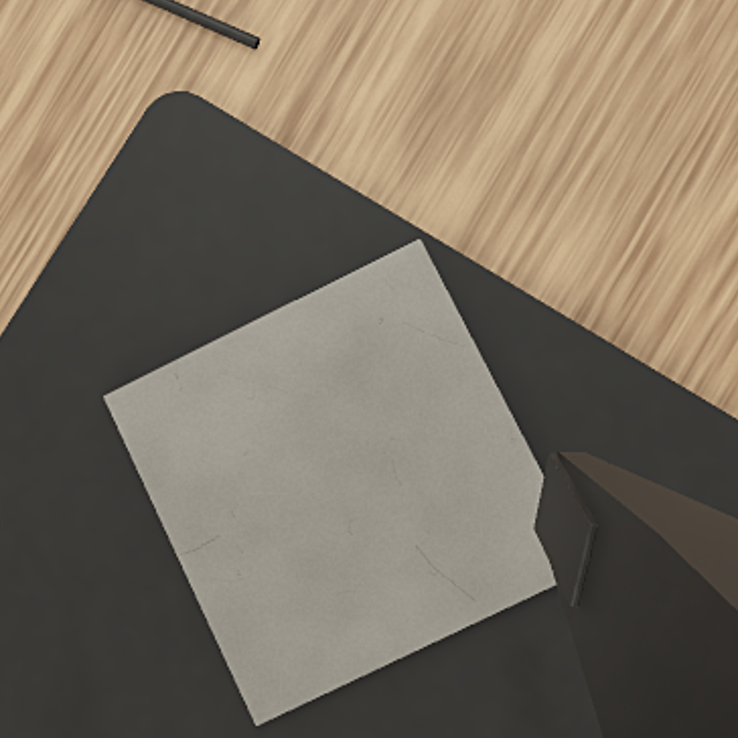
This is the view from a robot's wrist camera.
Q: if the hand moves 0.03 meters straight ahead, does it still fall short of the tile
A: Yes.
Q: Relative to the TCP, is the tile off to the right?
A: Yes.
